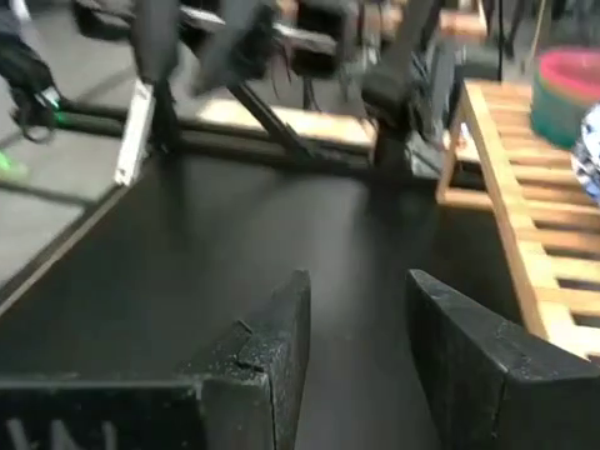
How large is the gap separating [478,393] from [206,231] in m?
0.507

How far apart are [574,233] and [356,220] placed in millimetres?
307

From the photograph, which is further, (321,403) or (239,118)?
(239,118)

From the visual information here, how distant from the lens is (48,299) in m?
0.460

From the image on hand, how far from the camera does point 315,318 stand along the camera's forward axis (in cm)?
43.8

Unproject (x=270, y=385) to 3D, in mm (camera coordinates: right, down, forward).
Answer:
(-4, 24, 61)

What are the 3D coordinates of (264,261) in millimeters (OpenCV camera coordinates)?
(-42, 45, 504)

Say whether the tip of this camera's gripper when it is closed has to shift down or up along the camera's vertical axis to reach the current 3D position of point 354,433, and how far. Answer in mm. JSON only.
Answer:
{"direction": "down", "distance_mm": 158}

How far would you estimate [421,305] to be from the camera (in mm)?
89

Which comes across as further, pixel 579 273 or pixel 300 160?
pixel 300 160

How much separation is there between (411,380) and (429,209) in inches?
10.98

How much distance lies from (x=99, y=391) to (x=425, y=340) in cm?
6.9

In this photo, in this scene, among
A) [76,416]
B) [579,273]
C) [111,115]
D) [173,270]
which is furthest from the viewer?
[111,115]

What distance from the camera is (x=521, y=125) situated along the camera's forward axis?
41.4 centimetres

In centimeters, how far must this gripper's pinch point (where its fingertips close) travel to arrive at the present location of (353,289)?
36.7

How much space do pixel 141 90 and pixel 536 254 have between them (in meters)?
0.594

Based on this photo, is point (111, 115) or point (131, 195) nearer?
point (131, 195)

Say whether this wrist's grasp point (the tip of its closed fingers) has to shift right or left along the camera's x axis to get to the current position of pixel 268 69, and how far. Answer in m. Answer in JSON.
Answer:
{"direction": "left", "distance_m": 0.040}

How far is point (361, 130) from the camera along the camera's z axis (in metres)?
0.731

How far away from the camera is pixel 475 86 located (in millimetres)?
500

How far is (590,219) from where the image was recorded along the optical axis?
0.291m

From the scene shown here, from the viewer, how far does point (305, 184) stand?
0.632 metres

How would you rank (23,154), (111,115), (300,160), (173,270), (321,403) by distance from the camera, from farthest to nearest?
(23,154) → (111,115) → (300,160) → (173,270) → (321,403)

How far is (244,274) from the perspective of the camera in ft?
1.598

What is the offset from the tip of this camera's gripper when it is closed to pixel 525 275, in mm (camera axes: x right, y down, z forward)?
(128, 14, 144)

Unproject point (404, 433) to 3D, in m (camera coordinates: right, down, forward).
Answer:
(0.089, 0.177, 0.340)

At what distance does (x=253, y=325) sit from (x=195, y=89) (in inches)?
7.60
